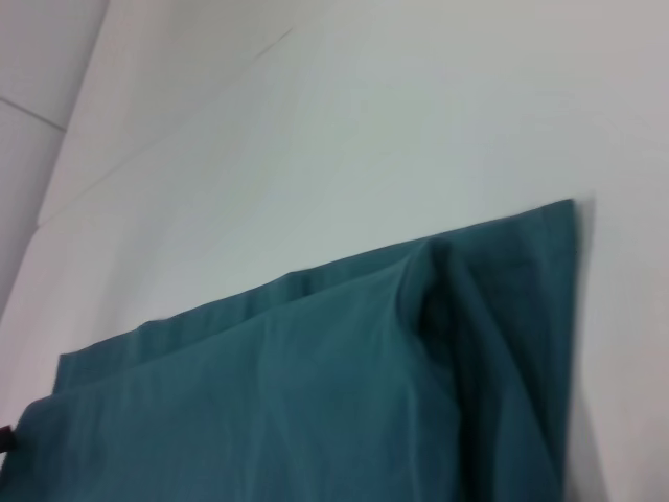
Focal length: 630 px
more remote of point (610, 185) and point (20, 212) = Point (20, 212)
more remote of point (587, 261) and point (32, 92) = Point (32, 92)
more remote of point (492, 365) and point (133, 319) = Point (133, 319)
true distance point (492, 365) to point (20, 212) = 36.7 inches
